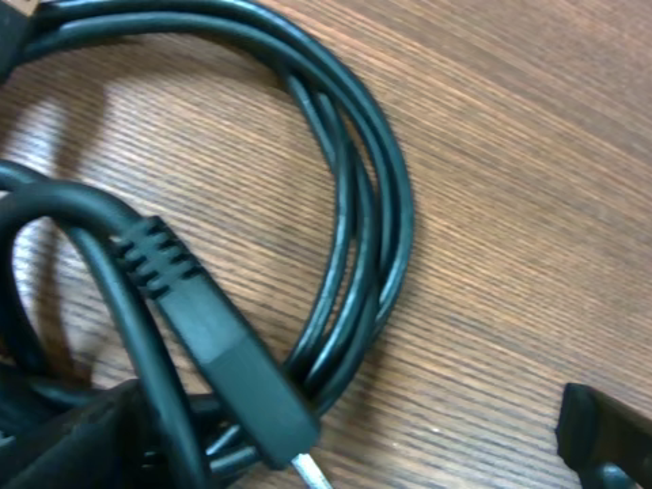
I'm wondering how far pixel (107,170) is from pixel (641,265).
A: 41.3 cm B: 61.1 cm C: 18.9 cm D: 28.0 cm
C
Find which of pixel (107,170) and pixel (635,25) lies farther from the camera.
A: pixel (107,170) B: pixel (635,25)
B
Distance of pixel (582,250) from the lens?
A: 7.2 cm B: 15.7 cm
B
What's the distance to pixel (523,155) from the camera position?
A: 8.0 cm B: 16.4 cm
B
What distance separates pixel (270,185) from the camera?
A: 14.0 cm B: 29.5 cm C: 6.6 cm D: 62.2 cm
A
